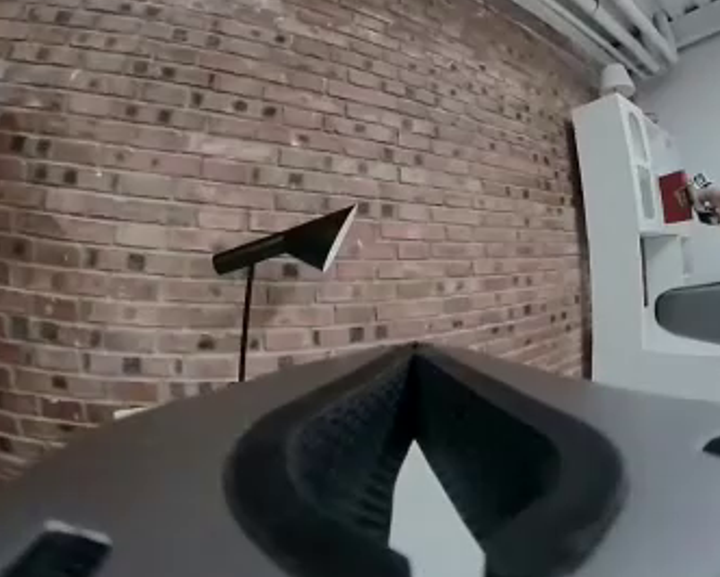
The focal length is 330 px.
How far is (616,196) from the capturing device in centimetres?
113.5

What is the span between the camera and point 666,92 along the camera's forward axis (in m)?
1.48

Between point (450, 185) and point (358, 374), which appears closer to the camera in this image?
point (358, 374)

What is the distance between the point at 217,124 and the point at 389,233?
55.8cm

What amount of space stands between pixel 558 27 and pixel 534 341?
5.971 feet

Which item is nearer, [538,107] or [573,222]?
[538,107]

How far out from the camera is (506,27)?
112.5cm

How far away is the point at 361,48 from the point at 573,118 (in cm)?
114.8

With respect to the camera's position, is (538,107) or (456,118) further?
(538,107)

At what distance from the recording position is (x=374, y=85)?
889mm

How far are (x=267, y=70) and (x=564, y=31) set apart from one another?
1880mm

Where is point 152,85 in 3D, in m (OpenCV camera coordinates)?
(-0.537, -0.459, 0.655)

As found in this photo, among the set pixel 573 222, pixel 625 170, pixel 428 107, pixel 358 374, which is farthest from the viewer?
pixel 573 222

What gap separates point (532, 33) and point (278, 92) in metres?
1.44

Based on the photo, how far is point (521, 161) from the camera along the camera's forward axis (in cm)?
118.2

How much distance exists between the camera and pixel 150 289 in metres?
0.72

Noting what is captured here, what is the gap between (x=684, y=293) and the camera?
0.411 ft

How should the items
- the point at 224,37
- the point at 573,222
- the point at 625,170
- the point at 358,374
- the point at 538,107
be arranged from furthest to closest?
1. the point at 573,222
2. the point at 538,107
3. the point at 625,170
4. the point at 224,37
5. the point at 358,374

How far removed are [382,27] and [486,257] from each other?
2.980ft

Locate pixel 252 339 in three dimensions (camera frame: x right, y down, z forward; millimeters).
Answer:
(-262, 130, 828)

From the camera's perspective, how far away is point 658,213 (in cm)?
118.5

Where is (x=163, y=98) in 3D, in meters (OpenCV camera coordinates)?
(-0.505, -0.430, 0.671)

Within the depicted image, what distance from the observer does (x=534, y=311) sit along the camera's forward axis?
125.0cm
